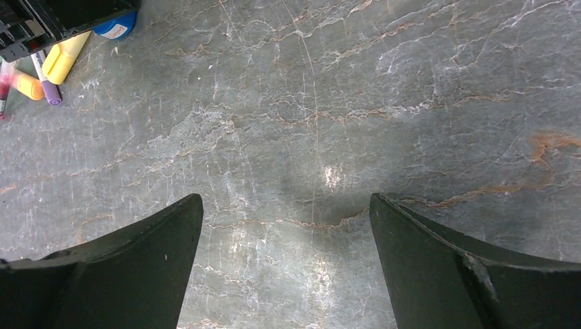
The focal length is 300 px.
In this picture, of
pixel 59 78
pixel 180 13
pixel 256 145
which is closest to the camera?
pixel 256 145

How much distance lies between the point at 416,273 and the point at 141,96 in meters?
0.256

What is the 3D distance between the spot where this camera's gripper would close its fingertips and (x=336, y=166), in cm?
3.6

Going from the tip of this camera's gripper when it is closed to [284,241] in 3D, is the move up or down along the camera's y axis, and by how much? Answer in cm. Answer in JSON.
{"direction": "down", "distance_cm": 3.0}

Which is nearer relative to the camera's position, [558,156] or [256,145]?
[558,156]

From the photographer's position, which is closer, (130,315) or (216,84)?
(130,315)

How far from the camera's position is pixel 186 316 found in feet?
0.738

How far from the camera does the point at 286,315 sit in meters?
0.180

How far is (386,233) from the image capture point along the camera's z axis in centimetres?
12.4

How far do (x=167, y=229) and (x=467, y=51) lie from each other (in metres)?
0.149

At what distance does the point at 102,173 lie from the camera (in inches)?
11.41

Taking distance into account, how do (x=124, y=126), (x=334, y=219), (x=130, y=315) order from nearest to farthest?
(x=130, y=315), (x=334, y=219), (x=124, y=126)

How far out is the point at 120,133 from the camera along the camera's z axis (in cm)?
27.4

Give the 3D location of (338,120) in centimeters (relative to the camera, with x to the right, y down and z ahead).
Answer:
(2.8, -2.5, 16.5)

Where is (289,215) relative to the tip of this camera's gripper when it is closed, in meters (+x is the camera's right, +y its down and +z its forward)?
(0.002, 0.014, 0.031)

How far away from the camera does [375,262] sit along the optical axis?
6.04 inches

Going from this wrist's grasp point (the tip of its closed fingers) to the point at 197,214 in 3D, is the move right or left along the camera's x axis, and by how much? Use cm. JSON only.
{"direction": "left", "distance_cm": 4.2}

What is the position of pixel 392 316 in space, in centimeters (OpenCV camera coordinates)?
(5.2, 7.6, 14.9)

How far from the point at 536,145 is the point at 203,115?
7.66 inches

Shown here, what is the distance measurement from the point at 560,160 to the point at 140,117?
0.921 feet

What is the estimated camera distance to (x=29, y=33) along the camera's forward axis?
0.188 metres

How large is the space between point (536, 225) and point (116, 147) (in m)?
0.311

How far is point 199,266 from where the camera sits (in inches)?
8.60

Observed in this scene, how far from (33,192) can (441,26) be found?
469 mm

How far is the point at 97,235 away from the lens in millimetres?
292

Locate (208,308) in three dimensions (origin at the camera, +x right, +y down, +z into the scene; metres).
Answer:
(-0.058, 0.103, 0.213)

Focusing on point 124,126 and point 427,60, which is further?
point 124,126
